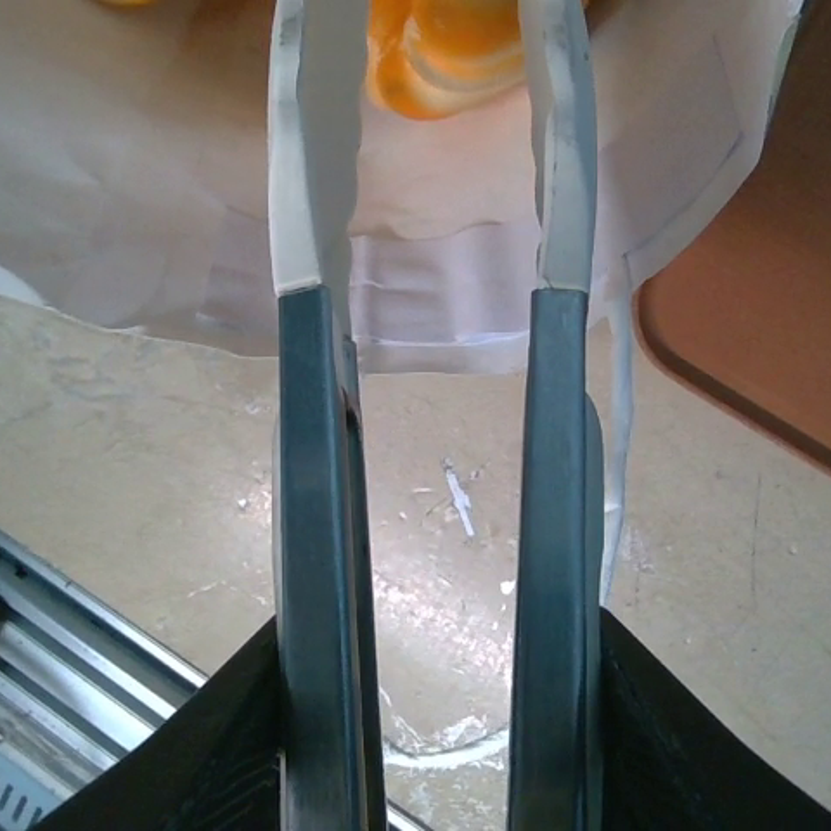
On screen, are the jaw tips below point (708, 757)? no
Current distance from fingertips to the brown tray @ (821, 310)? 9.9 in
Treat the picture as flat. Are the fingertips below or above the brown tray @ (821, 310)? below
